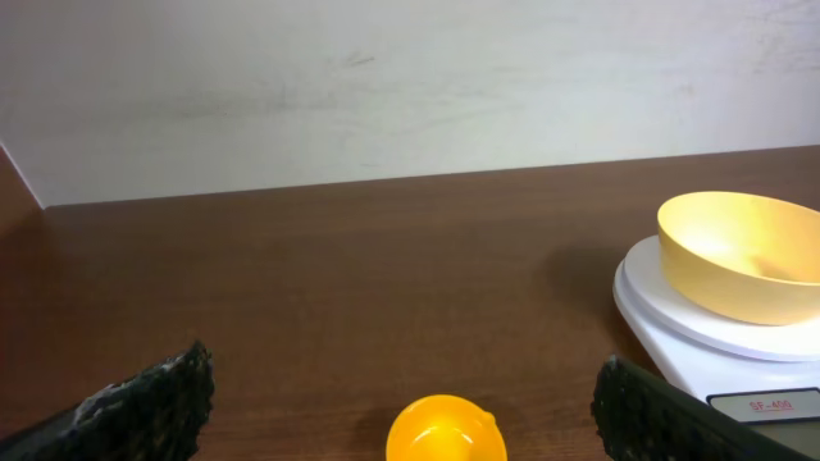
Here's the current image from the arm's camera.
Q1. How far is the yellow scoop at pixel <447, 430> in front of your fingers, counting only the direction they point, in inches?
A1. ~3.7 inches.

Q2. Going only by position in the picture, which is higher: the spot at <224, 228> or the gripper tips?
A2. The spot at <224, 228>.

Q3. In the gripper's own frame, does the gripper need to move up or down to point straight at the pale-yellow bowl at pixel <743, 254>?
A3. Down.

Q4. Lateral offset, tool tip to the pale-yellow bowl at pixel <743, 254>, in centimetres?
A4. Right 26.5 centimetres.

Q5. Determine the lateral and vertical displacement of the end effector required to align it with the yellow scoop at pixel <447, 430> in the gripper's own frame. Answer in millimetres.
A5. Right 22 millimetres, then down 138 millimetres.

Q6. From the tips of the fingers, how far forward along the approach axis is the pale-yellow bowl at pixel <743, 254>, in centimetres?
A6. ~21.6 centimetres.

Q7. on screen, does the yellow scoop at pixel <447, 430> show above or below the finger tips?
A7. Below.

